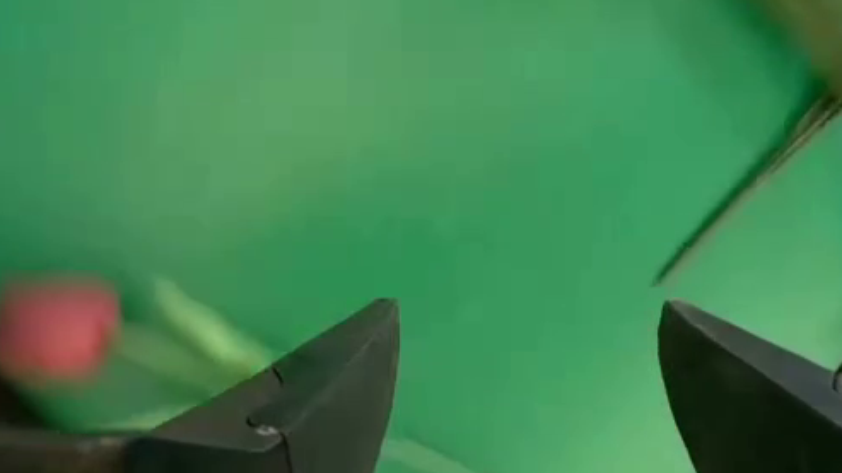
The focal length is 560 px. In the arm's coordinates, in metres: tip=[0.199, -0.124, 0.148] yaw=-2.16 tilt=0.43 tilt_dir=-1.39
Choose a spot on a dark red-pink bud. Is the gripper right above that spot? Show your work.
Dark red-pink bud: at (50, 327)
Spot straight below the gripper: (379, 251)
Error right in the image ≈ -0.133 m
Error up in the image ≈ -0.025 m
Image right, in the arm's axes = (cos(yaw), sin(yaw)) = (cos(-2.16), sin(-2.16)) = (-0.556, -0.831)
Image up, in the arm's axes = (-sin(yaw), cos(yaw)) = (0.831, -0.556)
Move = error right × image right + error up × image up = -0.133 × (-0.556, -0.831) + (-0.025) × (0.831, -0.556) = (0.053, 0.124) m
Goal = tip + move = (0.199, -0.124) + (0.053, 0.124) = (0.252, 0.000) m
Distance to move = √(0.053² + 0.124²) = 0.135 m
Lined up (within 0.02 m)? 0.135 ≥ 0.02, so no
